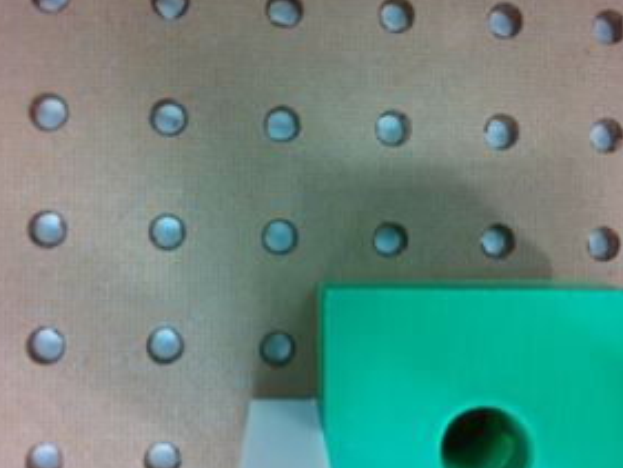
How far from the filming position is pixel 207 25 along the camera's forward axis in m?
0.15

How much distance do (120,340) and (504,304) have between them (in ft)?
0.27

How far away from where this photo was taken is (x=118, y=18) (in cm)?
14.9

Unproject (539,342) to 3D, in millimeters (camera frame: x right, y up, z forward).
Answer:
(41, -20, 123)

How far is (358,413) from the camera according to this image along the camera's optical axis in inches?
4.85

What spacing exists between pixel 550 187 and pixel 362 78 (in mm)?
51

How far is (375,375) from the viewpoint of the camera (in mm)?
123

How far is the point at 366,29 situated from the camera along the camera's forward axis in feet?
0.51

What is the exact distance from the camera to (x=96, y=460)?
0.15 m

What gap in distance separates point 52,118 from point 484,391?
106 mm

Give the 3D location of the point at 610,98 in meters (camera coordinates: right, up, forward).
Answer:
(0.070, 0.032, 0.161)

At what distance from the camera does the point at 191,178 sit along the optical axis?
15.1 centimetres

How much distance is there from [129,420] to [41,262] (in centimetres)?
4.0

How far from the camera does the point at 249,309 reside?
152 millimetres

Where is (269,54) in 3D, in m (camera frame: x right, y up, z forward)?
(-0.009, 0.040, 0.152)

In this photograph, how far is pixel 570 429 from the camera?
123 mm

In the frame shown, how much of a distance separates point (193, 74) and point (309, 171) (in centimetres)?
3.3
